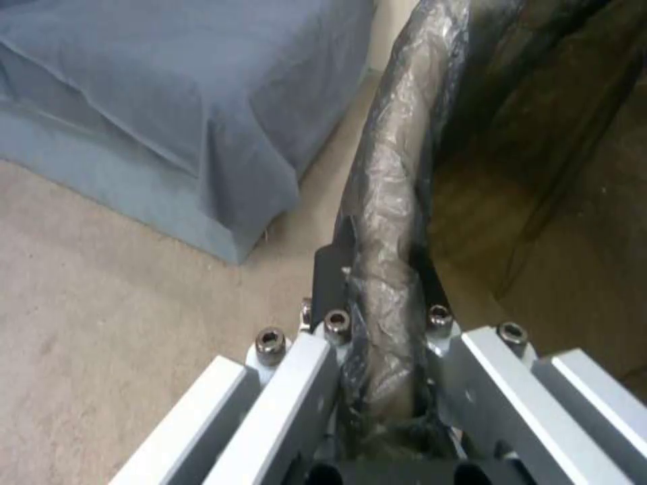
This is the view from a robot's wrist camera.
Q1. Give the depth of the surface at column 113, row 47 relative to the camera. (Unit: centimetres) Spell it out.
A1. Forty-nine centimetres

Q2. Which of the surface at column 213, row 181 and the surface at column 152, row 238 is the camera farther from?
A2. The surface at column 152, row 238

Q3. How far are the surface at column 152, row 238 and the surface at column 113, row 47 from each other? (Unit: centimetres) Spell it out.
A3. Thirty centimetres

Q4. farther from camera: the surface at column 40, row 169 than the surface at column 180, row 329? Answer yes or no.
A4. Yes

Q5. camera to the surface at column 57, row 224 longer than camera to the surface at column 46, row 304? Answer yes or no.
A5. Yes

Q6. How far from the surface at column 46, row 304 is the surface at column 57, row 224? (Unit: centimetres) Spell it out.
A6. Nineteen centimetres

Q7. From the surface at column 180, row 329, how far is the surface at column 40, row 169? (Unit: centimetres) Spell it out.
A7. Fifty-seven centimetres

